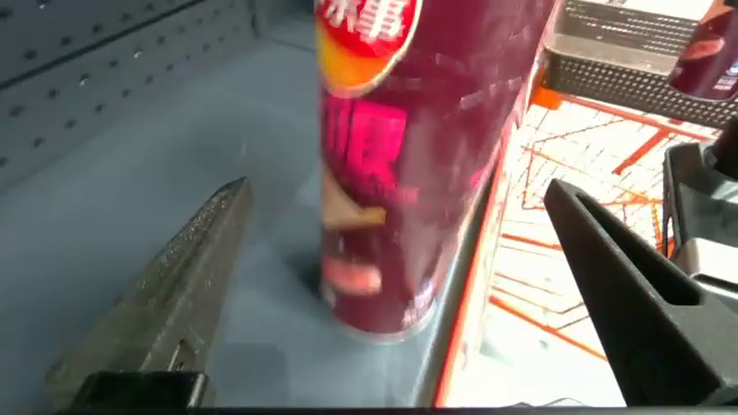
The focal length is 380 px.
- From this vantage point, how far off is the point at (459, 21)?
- In camera coordinates, the point at (459, 21) has a depth of 3 inches.
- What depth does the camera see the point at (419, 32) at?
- In this image, the depth of the point at (419, 32) is roughly 3 inches.
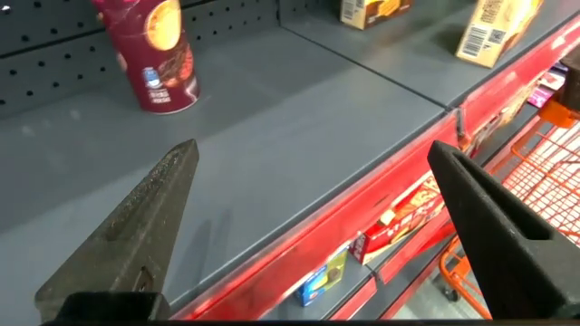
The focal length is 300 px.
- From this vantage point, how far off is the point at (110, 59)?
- In camera coordinates, the point at (110, 59) has a depth of 14 inches.
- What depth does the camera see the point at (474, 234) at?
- In this image, the depth of the point at (474, 234) is roughly 4 inches.
